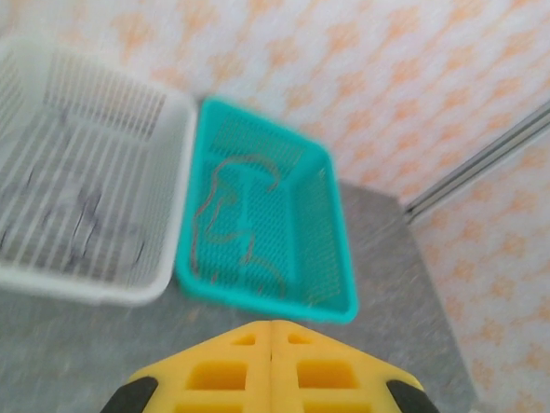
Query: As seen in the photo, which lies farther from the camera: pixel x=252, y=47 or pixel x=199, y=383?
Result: Pixel x=252, y=47.
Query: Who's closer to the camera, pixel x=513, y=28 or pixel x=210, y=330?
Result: Pixel x=210, y=330.
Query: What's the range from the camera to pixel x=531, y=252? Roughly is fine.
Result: About 29 in.
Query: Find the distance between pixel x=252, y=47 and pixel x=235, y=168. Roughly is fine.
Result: About 9 in.
